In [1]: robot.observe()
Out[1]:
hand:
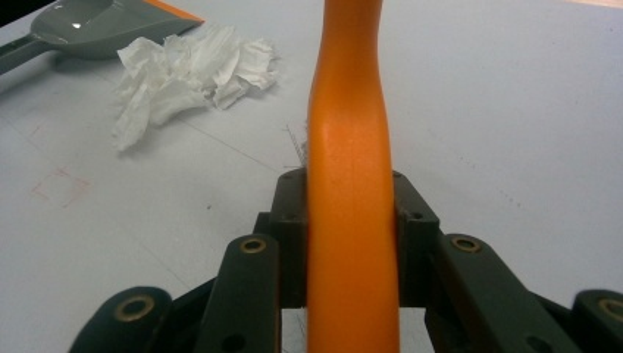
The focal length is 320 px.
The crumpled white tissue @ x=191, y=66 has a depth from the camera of 27.0 centimetres.
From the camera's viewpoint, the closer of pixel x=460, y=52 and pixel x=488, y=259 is pixel x=488, y=259.
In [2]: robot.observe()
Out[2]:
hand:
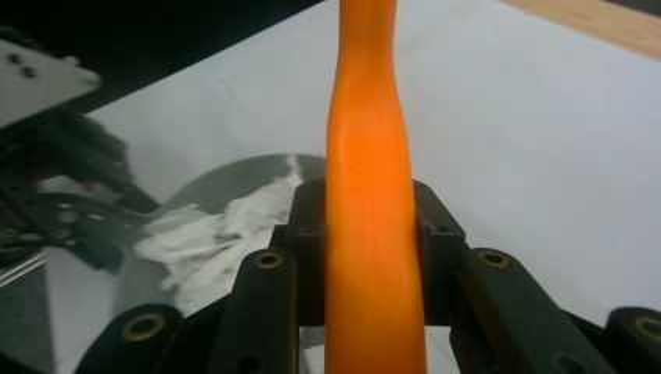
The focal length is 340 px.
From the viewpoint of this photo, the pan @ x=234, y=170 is 24.5 centimetres away.
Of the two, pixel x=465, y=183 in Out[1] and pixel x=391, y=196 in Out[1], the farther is pixel x=465, y=183 in Out[1].
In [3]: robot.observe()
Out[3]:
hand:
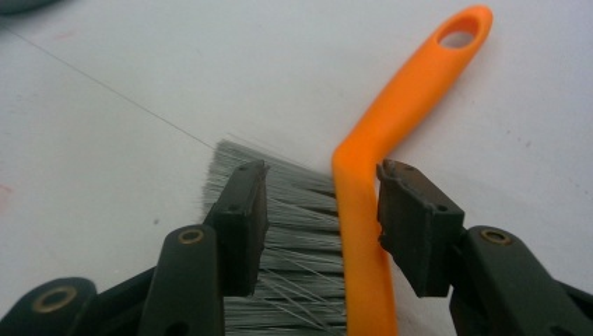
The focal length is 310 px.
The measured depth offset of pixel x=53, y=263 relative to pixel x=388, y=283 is 4.0 centimetres.
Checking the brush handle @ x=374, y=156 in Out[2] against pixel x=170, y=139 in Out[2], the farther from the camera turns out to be pixel x=170, y=139 in Out[2].
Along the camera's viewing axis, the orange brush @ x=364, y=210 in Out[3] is 10.9 centimetres out.
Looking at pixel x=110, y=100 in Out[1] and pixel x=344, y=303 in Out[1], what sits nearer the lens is pixel x=344, y=303 in Out[1].
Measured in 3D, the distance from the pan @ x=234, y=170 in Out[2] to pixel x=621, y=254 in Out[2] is 25.1 centimetres.
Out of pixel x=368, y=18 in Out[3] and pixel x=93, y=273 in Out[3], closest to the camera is pixel x=93, y=273 in Out[3].
